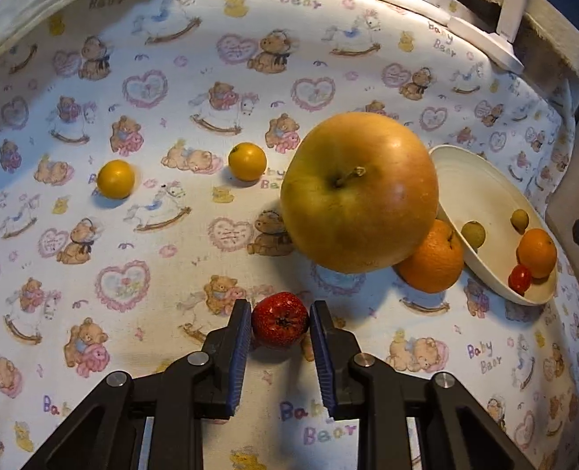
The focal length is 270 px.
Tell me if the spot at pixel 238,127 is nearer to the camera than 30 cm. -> Yes
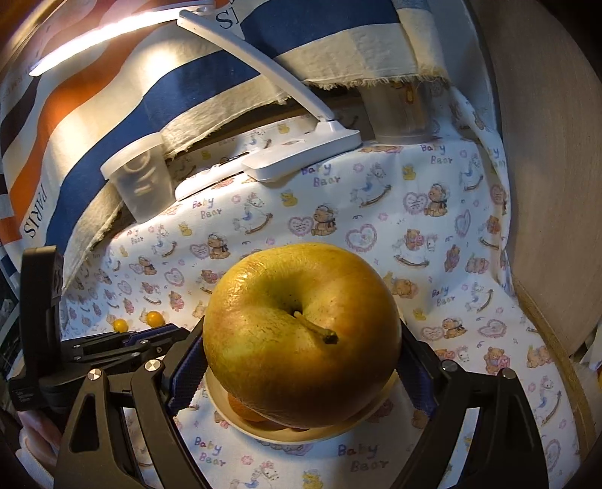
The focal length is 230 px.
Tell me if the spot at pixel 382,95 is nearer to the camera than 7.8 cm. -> No
